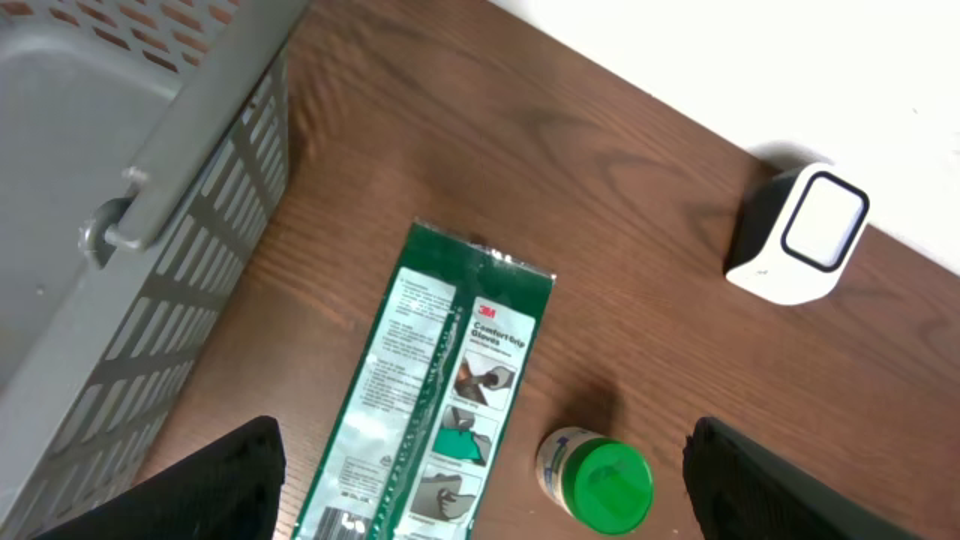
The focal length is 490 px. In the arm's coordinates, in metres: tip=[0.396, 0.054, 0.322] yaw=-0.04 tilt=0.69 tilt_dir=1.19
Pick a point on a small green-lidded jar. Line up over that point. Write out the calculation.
Small green-lidded jar: pixel (594, 477)
Where the gripper would land: (375, 382)
Offset right in the picture: about 0.157 m
Offset up in the picture: about -0.067 m
Picture right, in the arm's axes = (cos(yaw), sin(yaw)) = (cos(-0.04), sin(-0.04)) = (0.999, -0.040)
Picture up, in the arm's axes = (-sin(yaw), cos(yaw)) = (0.040, 0.999)
Move = offset right * picture right + offset up * picture up = 0.157 * (0.999, -0.040) + (-0.067) * (0.040, 0.999) = (0.154, -0.073) m
Goal = tip + move = (0.396, 0.054) + (0.154, -0.073) = (0.550, -0.019) m
Length of the move = sqrt(0.154^2 + (-0.073)^2) = 0.170 m
Lined up to begin with (within 0.02 m)? 0.170 >= 0.02, so no
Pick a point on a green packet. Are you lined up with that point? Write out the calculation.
Green packet: pixel (398, 486)
Where the gripper would land: (375, 382)
Offset right in the picture: about 0.021 m
Offset up in the picture: about -0.081 m
Picture right, in the arm's axes = (cos(yaw), sin(yaw)) = (cos(-0.04), sin(-0.04)) = (0.999, -0.040)
Picture up, in the arm's axes = (-sin(yaw), cos(yaw)) = (0.040, 0.999)
Move = offset right * picture right + offset up * picture up = 0.021 * (0.999, -0.040) + (-0.081) * (0.040, 0.999) = (0.018, -0.082) m
Goal = tip + move = (0.396, 0.054) + (0.018, -0.082) = (0.414, -0.028) m
Length of the move = sqrt(0.018^2 + (-0.082)^2) = 0.084 m
Lined up (within 0.02 m)? 0.084 >= 0.02, so no
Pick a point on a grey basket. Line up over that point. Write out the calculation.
Grey basket: pixel (204, 129)
Where the gripper would land: (375, 382)
Offset right in the picture: about -0.070 m
Offset up in the picture: about 0.082 m
Picture right, in the arm's axes = (cos(yaw), sin(yaw)) = (cos(-0.04), sin(-0.04)) = (0.999, -0.040)
Picture up, in the arm's axes = (-sin(yaw), cos(yaw)) = (0.040, 0.999)
Move = offset right * picture right + offset up * picture up = -0.070 * (0.999, -0.040) + 0.082 * (0.040, 0.999) = (-0.067, 0.085) m
Goal = tip + move = (0.396, 0.054) + (-0.067, 0.085) = (0.329, 0.139) m
Length of the move = sqrt((-0.067)^2 + 0.085^2) = 0.108 m
Lined up to begin with (within 0.02 m)? 0.108 >= 0.02, so no
